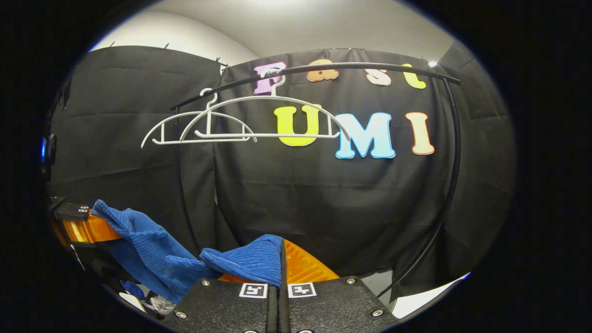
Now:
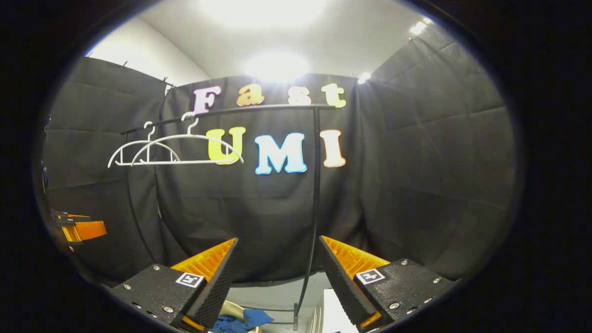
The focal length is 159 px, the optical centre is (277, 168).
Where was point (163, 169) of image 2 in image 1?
[224, 152]
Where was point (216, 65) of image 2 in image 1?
[273, 47]
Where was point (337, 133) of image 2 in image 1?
[423, 116]
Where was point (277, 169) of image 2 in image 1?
[362, 154]
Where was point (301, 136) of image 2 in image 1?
[388, 116]
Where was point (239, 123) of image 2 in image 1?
[313, 100]
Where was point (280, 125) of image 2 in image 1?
[361, 103]
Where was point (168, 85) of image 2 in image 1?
[222, 65]
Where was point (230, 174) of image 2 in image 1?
[304, 158]
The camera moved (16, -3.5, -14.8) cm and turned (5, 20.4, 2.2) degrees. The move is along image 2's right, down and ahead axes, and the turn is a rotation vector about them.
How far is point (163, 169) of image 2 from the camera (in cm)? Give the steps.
Match in image 1: (224, 152)
Lens distortion: too large to triangulate
Estimated depth ≈ 100.1 cm
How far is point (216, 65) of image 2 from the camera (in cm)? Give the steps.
Match in image 1: (273, 47)
Lens distortion: too large to triangulate
Estimated depth ≈ 223.7 cm
